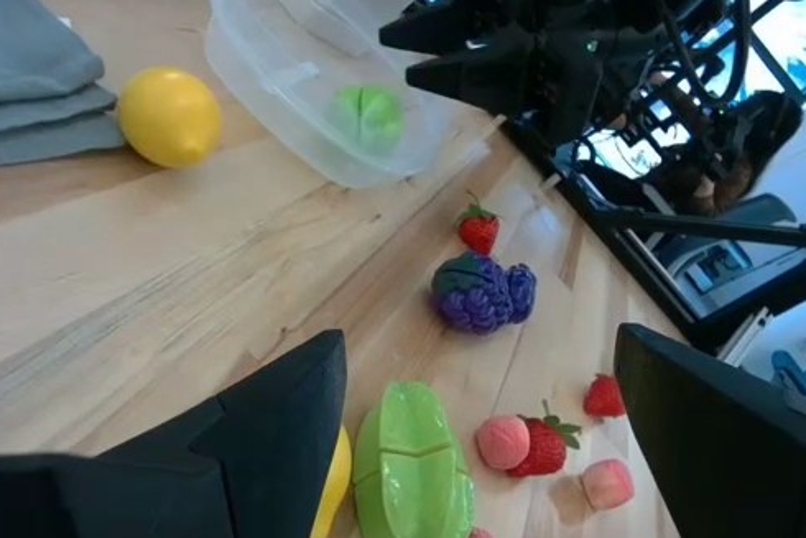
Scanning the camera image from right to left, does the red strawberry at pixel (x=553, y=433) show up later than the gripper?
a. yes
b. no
b
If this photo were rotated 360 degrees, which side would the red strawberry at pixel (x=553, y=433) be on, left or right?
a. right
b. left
a
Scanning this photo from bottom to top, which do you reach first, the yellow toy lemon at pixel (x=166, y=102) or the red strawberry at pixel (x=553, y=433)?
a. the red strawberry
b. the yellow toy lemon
a
